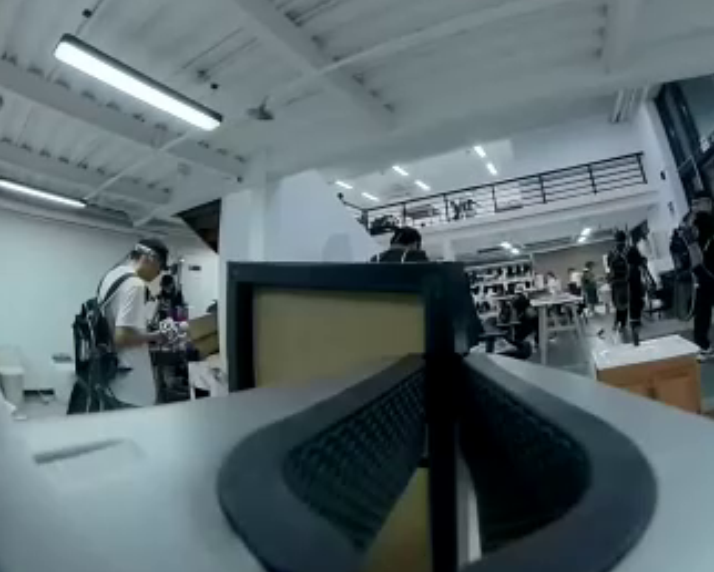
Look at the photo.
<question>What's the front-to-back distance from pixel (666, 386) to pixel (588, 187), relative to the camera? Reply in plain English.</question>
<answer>Estimated 2.8 m.</answer>
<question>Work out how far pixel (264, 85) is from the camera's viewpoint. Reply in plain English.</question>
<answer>Close to 2.3 m.</answer>
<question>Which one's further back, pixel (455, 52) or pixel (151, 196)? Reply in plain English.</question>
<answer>Pixel (151, 196) is further away.</answer>
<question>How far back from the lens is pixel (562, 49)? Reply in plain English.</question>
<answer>Roughly 1.7 m.</answer>
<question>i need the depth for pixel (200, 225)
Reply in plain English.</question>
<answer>Its depth is about 4.8 m.</answer>
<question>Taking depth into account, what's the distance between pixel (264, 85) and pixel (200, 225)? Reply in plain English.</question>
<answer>Roughly 3.0 m.</answer>
